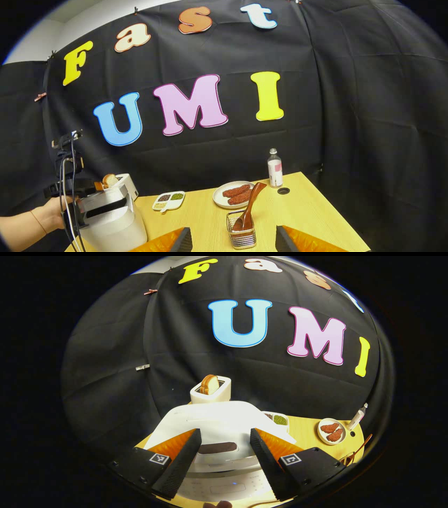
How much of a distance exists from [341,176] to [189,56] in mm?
1127

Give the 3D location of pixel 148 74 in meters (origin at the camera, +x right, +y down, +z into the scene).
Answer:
(-0.410, -0.336, 0.844)

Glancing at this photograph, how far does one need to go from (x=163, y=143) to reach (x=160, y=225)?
1.591 feet

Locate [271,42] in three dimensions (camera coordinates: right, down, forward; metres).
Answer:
(0.263, -0.569, 0.870)

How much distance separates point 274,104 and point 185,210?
2.436 feet

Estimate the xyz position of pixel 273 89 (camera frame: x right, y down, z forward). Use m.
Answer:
(0.261, -0.235, 0.889)

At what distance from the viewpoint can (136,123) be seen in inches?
34.03

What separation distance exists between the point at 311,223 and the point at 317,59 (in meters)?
1.002

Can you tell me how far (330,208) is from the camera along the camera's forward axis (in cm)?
43.9

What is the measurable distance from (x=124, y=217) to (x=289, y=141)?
0.890 metres

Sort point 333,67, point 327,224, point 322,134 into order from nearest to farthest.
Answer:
point 327,224
point 333,67
point 322,134

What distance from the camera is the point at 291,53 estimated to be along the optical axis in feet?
2.885

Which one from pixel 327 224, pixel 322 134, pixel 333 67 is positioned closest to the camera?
pixel 327 224

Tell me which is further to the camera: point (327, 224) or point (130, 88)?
point (130, 88)

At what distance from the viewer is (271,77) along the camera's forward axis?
2.897 feet

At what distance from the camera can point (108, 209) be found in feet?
1.343

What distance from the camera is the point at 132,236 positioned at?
1.226 ft

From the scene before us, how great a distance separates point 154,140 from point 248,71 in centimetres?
65.0

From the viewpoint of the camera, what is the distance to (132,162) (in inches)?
34.72

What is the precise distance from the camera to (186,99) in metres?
0.874

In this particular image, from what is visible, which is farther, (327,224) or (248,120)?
(248,120)

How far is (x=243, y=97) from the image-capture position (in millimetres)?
887
